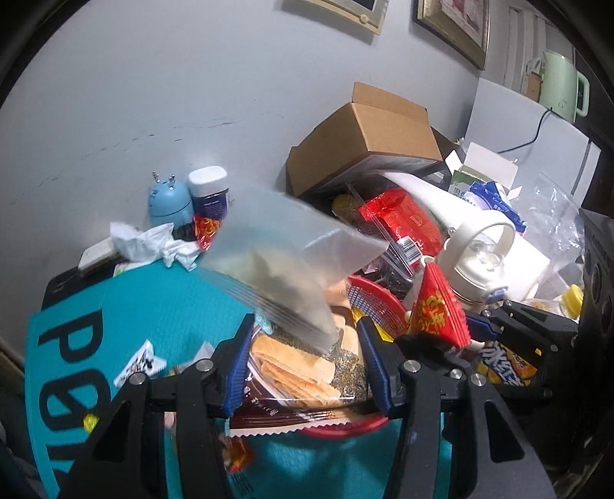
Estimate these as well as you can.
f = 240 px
How far off is the cracker packet near (296, 369) from whoever took this picture? Give it in inches. Answer in a sentence.
The camera sees the cracker packet near (296, 369) at a depth of 3.7 inches.
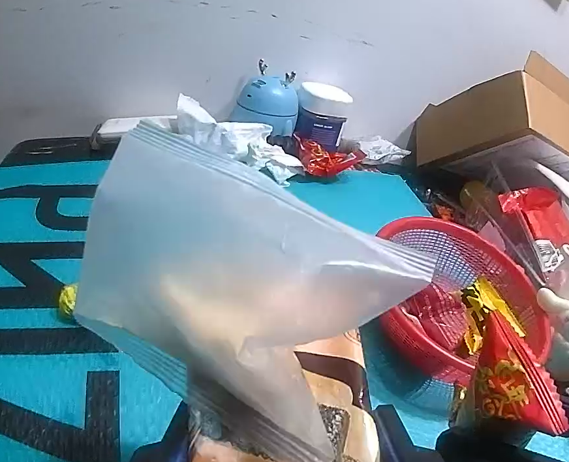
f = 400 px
How far off is pixel (564, 430) from whoever took this picture? Give it in inches. Answer in a sentence.
The camera sees pixel (564, 430) at a depth of 3.8 inches.
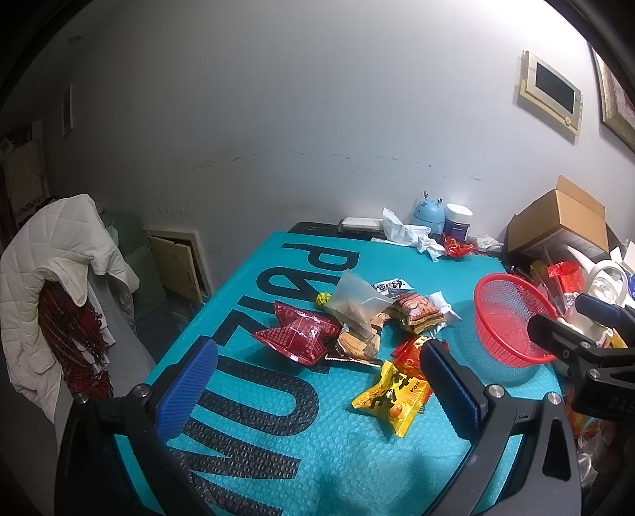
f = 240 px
How far off is the flat noodle pack near (417, 316) from whoever took this picture? Give it in inches. Answer in a sentence.
The camera sees the flat noodle pack near (417, 316) at a depth of 11.7 inches.
